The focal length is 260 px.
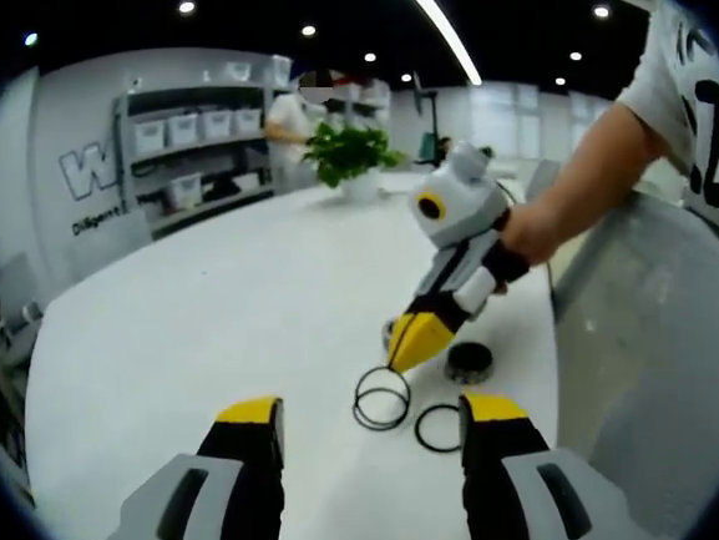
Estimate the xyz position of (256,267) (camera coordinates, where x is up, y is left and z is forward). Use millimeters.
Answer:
(5, 195, 475)

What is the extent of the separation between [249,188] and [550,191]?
2640mm

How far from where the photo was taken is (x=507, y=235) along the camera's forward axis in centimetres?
20.4

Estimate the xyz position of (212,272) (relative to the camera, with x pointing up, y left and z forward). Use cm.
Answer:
(-0.3, 29.3, 47.2)

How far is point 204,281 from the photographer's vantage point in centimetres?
44.1

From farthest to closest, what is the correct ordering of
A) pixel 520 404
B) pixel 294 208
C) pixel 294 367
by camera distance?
pixel 294 208, pixel 294 367, pixel 520 404

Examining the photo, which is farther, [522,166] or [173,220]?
[522,166]

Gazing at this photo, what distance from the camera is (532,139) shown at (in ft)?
12.464

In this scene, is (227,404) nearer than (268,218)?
Yes

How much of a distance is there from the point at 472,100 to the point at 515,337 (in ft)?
18.472

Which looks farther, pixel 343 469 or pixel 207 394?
pixel 207 394

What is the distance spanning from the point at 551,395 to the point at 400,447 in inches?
5.56

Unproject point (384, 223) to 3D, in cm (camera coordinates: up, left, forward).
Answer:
(11.7, -6.3, 66.5)

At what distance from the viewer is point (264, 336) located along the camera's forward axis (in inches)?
11.33

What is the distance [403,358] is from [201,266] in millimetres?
513

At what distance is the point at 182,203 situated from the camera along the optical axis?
188.6 centimetres

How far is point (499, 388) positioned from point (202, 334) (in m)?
0.339

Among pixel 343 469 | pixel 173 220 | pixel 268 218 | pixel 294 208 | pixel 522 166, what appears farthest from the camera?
pixel 522 166

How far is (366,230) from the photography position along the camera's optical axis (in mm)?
624

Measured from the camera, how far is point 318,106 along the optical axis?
4.843 ft

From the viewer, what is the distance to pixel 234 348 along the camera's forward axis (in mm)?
269

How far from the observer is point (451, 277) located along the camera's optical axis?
0.199 metres

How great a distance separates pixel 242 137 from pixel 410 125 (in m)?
3.909
